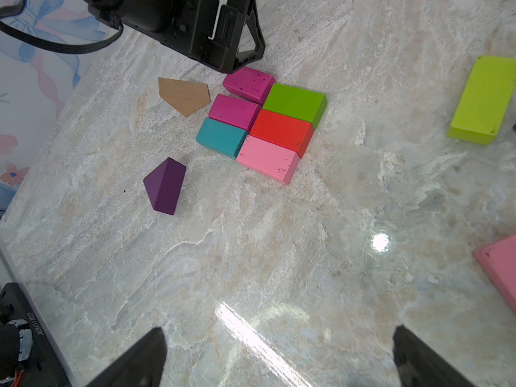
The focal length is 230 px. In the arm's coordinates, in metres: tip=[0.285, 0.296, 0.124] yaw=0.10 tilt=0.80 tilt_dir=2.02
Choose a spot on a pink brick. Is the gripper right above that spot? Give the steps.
Pink brick: pixel (273, 160)
Where the gripper would land: (328, 308)
Error right in the picture ≈ -0.045 m
Error up in the picture ≈ 0.126 m
Picture right, in the arm's axes = (cos(yaw), sin(yaw)) = (cos(0.10), sin(0.10)) = (0.995, 0.100)
Picture up, in the arm's axes = (-sin(yaw), cos(yaw)) = (-0.100, 0.995)
Move = error right × picture right + error up × picture up = -0.045 × (0.995, 0.100) + 0.126 × (-0.100, 0.995) = (-0.057, 0.121) m
Goal = tip + move = (0.285, 0.296) + (-0.057, 0.121) = (0.228, 0.417) m
Distance to move = √((-0.057)² + 0.121²) = 0.134 m
Lined up (within 0.02 m)? 0.134 ≥ 0.02, so no
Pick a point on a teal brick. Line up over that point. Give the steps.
Teal brick: pixel (220, 137)
Where the gripper would land: (328, 308)
Error right in the picture ≈ -0.108 m
Error up in the picture ≈ 0.163 m
Picture right, in the arm's axes = (cos(yaw), sin(yaw)) = (cos(0.10), sin(0.10)) = (0.995, 0.100)
Picture up, in the arm's axes = (-sin(yaw), cos(yaw)) = (-0.100, 0.995)
Move = error right × picture right + error up × picture up = -0.108 × (0.995, 0.100) + 0.163 × (-0.100, 0.995) = (-0.124, 0.151) m
Goal = tip + move = (0.285, 0.296) + (-0.124, 0.151) = (0.161, 0.447) m
Distance to move = √((-0.124)² + 0.151²) = 0.195 m
Lined up to begin with (within 0.02 m)? 0.195 ≥ 0.02, so no
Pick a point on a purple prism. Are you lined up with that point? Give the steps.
Purple prism: pixel (163, 183)
Where the gripper would land: (328, 308)
Error right in the picture ≈ -0.172 m
Error up in the picture ≈ 0.116 m
Picture right, in the arm's axes = (cos(yaw), sin(yaw)) = (cos(0.10), sin(0.10)) = (0.995, 0.100)
Picture up, in the arm's axes = (-sin(yaw), cos(yaw)) = (-0.100, 0.995)
Move = error right × picture right + error up × picture up = -0.172 × (0.995, 0.100) + 0.116 × (-0.100, 0.995) = (-0.183, 0.098) m
Goal = tip + move = (0.285, 0.296) + (-0.183, 0.098) = (0.102, 0.394) m
Distance to move = √((-0.183)² + 0.098²) = 0.208 m
Lined up (within 0.02 m)? 0.208 ≥ 0.02, so no
